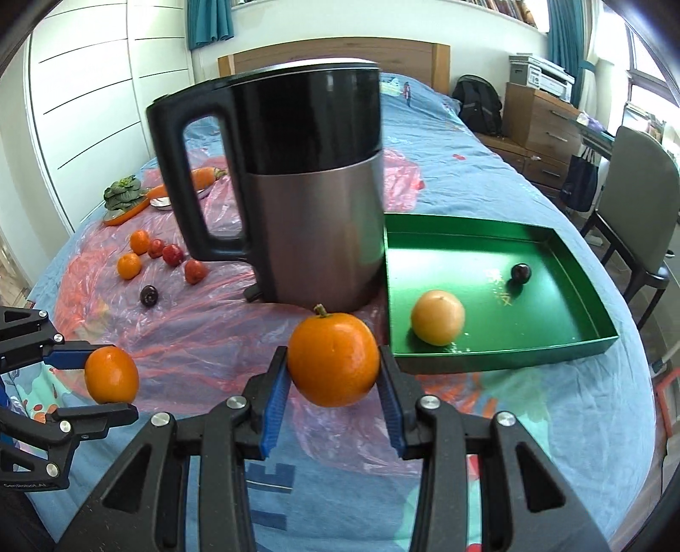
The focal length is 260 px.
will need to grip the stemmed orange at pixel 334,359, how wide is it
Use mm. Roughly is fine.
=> 40 millimetres
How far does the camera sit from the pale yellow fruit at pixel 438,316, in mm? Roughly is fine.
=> 213 millimetres
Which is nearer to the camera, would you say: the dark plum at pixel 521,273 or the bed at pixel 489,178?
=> The dark plum
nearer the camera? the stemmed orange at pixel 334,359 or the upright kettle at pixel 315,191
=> The stemmed orange
